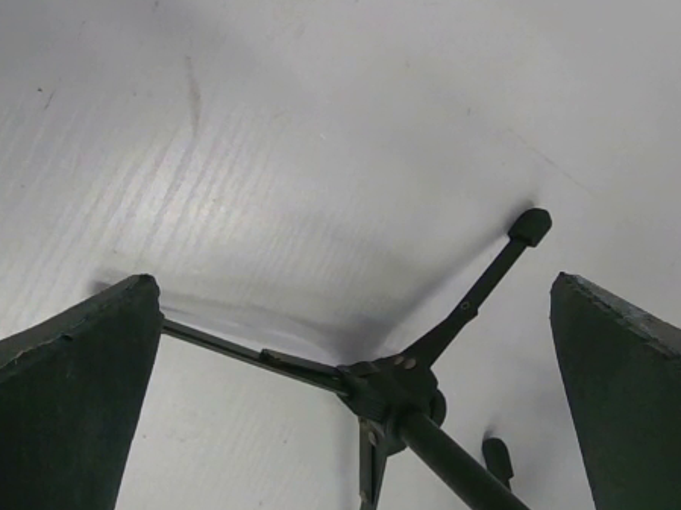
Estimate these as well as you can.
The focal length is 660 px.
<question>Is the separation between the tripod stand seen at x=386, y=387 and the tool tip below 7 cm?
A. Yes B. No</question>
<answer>B</answer>
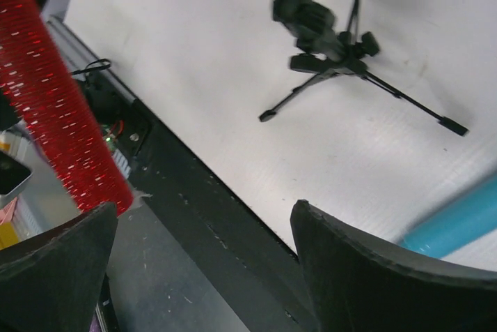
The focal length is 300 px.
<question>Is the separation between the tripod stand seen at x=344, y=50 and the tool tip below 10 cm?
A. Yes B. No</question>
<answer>B</answer>
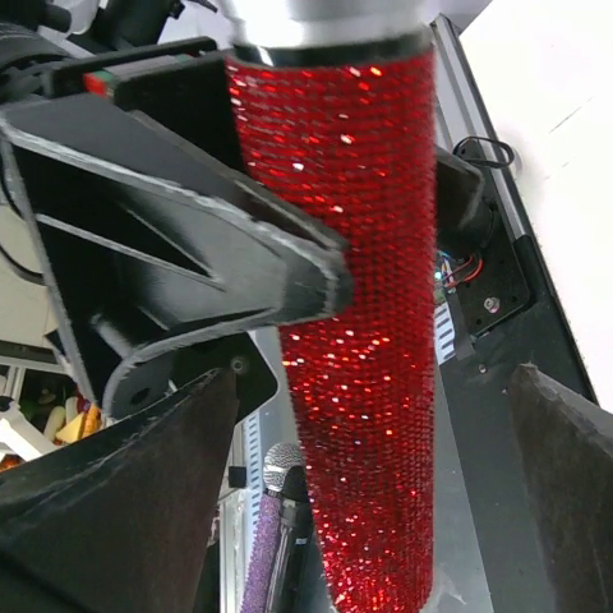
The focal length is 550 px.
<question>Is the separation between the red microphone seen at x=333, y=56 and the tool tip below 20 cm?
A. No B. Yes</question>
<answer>B</answer>
